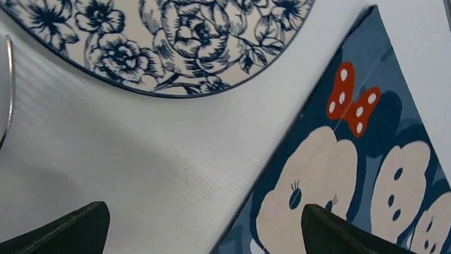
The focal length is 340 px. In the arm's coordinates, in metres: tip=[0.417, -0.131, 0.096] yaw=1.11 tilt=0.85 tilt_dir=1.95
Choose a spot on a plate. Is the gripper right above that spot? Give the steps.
Plate: pixel (161, 19)
Going straight down, the gripper lands at: (134, 171)
Offset right in the picture ~ 0.020 m
Offset up in the picture ~ 0.087 m
Picture right, in the arm's axes = (cos(yaw), sin(yaw)) = (cos(1.11), sin(1.11)) = (0.445, 0.896)
Picture up, in the arm's axes = (-sin(yaw), cos(yaw)) = (-0.896, 0.445)
Move = offset right * picture right + offset up * picture up = 0.020 * (0.445, 0.896) + 0.087 * (-0.896, 0.445) = (-0.069, 0.057) m
Goal = tip + move = (0.417, -0.131) + (-0.069, 0.057) = (0.348, -0.074) m
Length of the move = sqrt((-0.069)**2 + 0.057**2) = 0.089 m
Lined up (within 0.02 m)? 0.089 >= 0.02, so no
